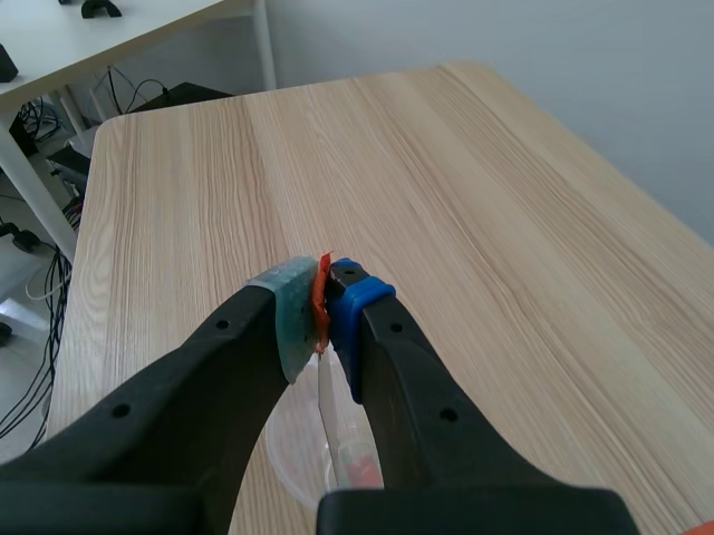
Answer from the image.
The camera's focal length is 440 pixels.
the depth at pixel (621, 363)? 34.3 cm
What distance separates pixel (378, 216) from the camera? 46.6 cm
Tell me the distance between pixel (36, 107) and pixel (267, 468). 241.7 cm
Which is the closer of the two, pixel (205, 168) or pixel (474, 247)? pixel (474, 247)
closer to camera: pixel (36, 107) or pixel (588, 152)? pixel (588, 152)
